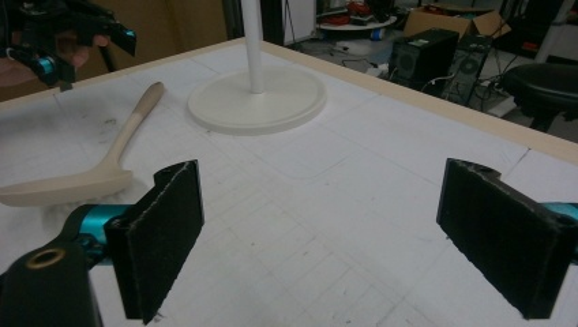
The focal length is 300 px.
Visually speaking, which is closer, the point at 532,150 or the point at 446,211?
the point at 446,211

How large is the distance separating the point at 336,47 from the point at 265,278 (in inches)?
103.40

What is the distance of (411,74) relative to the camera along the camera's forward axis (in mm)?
1545

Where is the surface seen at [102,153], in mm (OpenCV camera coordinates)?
(-228, -12, 361)

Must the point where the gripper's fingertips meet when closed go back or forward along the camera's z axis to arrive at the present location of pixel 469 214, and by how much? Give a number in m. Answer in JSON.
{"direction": "back", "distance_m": 0.027}

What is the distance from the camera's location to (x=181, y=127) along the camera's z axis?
0.401 metres

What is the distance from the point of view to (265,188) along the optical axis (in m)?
0.298

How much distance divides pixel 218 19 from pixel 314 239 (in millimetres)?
2216

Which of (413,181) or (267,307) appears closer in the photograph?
(267,307)

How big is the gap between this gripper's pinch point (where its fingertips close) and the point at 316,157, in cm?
22.4

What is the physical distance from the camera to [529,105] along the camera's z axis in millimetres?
937

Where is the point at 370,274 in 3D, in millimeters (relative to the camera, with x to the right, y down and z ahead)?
(60, 83, 220)

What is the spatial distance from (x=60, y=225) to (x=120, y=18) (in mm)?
1801

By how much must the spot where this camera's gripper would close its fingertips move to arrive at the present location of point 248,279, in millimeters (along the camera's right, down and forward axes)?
(-39, 81, 108)

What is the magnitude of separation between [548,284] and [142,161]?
14.24 inches

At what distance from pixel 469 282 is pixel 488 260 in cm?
16.5

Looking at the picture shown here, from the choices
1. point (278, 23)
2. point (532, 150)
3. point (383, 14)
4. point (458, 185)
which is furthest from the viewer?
point (383, 14)

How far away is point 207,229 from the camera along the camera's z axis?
260mm

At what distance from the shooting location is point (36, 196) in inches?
9.73

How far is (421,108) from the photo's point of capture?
0.411m

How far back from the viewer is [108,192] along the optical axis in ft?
0.925

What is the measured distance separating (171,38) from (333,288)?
2052mm

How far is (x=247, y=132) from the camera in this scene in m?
0.375

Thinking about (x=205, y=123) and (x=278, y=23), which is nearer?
(x=205, y=123)

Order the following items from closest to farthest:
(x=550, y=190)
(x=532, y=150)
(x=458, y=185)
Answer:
(x=458, y=185), (x=550, y=190), (x=532, y=150)

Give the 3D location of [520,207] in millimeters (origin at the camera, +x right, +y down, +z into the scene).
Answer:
(53, 10, 68)

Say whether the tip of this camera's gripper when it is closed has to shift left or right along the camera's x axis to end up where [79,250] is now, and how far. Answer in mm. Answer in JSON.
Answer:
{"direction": "left", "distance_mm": 50}
